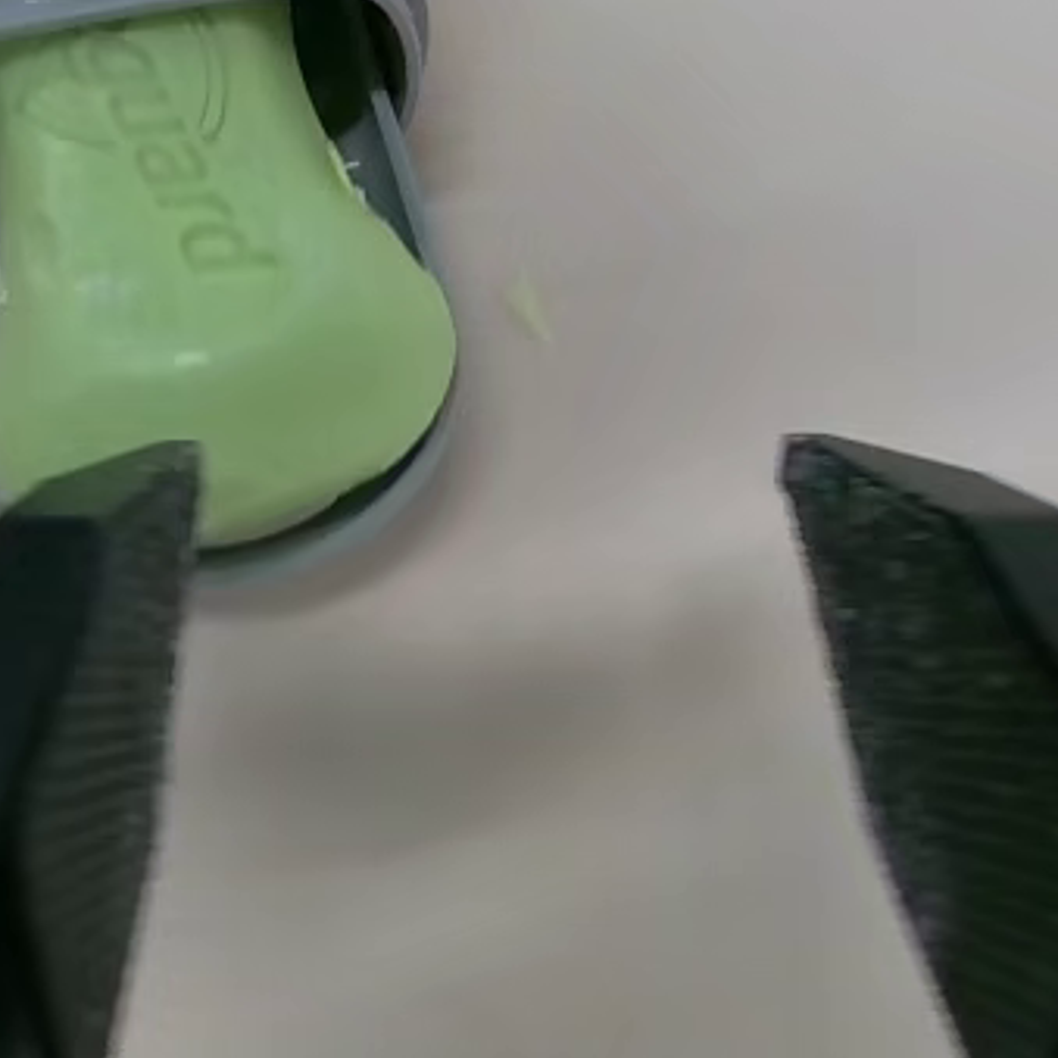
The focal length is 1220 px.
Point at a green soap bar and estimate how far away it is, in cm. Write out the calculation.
Pixel: (204, 288)
Edge pixels: (161, 18), (238, 540)
Apparent span = √((238 - 161)² + (540 - 18)²) = 528 px
True span ≈ 5.6 cm
Distance from the camera = focal length × true span / apparent span = 1220 × 5.6 / 528 = 12.9 cm
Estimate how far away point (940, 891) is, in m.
0.078
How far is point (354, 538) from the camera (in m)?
0.132
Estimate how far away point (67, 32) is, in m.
0.128
